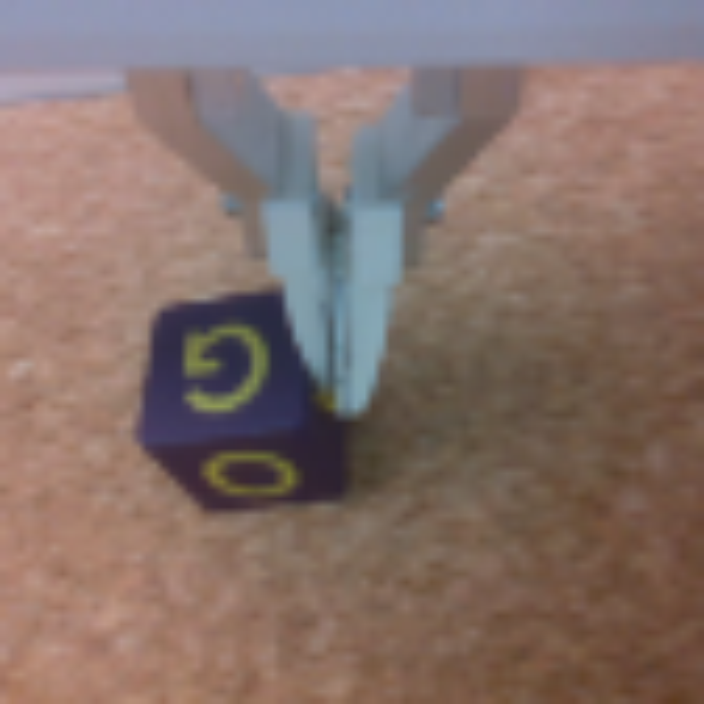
* **the point at 331,431 depth (from camera):** 10.5 inches
* **the point at 624,314 depth (from camera):** 8.2 inches
* **the point at 540,448 depth (from camera):** 7.6 inches
* **the point at 440,314 depth (from camera):** 8.5 inches
